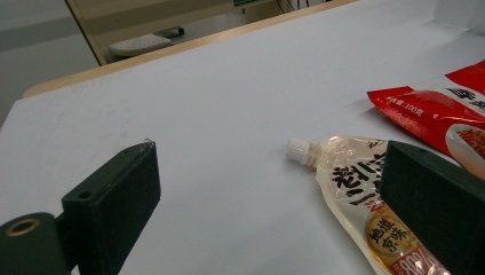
The depth at the white cap at <299, 146> is 20.2 centimeters.
To grasp the white cap at <299, 146>, the gripper must open about 1.6 centimeters.
The packet at <346, 157> is at a depth of 20.8 centimeters.
